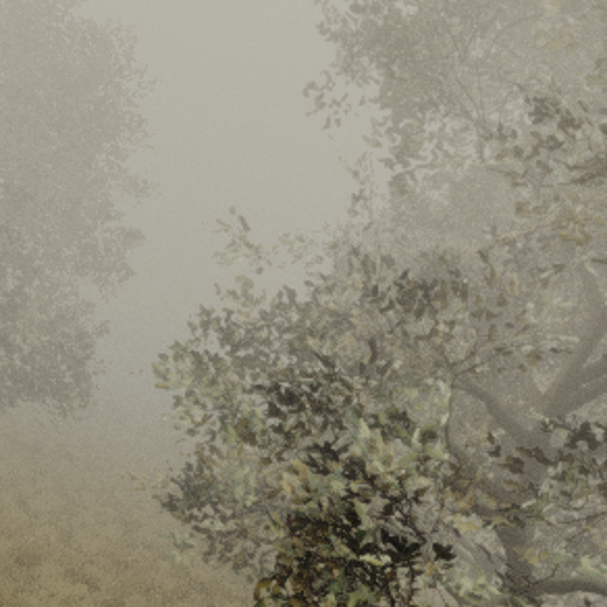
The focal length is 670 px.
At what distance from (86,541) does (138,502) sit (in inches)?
299

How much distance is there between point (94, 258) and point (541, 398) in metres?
20.1

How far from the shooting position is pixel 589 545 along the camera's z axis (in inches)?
516

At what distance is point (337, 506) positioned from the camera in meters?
6.19

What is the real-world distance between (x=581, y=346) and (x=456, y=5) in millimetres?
5871

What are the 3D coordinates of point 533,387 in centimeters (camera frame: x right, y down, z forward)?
(360, 139, 1105)

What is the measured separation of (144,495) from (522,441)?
50.9ft

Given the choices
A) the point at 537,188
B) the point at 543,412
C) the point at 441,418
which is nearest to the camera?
the point at 441,418

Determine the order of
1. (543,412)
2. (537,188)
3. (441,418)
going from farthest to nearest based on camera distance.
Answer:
(537,188) → (543,412) → (441,418)

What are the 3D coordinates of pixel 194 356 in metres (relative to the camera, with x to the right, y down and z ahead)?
(-1.91, 0.93, 11.21)

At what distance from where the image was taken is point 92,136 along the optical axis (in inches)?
945

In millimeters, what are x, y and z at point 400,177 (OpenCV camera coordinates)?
(1678, -2239, 12466)

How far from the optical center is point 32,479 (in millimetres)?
18190

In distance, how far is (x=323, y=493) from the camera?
619 centimetres

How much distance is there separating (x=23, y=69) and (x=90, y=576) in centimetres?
1692

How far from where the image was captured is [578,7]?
1110 centimetres

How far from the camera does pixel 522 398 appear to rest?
13384 mm

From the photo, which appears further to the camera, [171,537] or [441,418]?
[171,537]

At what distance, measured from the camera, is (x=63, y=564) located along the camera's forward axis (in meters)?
12.6

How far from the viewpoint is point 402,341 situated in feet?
37.1

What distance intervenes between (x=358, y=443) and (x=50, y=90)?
61.9 ft

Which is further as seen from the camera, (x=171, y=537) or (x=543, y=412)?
(x=171, y=537)

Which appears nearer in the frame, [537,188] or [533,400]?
[533,400]
